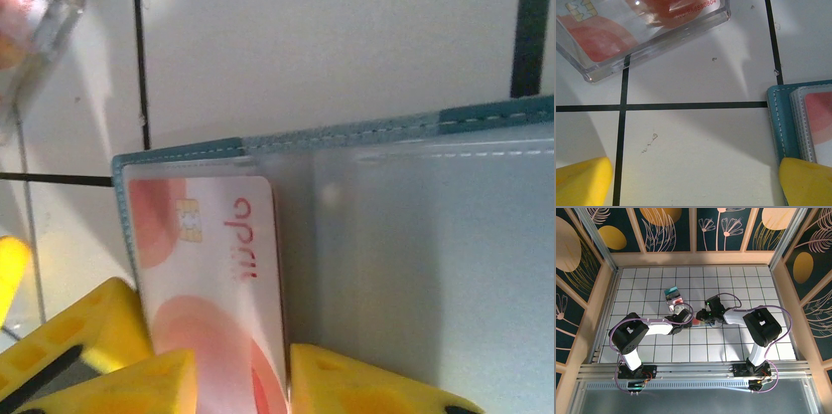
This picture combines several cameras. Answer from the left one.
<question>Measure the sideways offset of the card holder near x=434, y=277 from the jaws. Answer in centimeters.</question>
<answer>Right 3.5 cm.</answer>
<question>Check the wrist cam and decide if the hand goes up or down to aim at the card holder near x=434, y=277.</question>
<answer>Up.</answer>
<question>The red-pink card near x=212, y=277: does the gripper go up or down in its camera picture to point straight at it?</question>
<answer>Up.</answer>
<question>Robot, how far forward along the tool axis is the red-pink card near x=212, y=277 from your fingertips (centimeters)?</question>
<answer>Roughly 1.5 cm.</answer>
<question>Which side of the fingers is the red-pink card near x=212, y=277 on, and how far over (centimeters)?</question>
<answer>Left 0.7 cm.</answer>
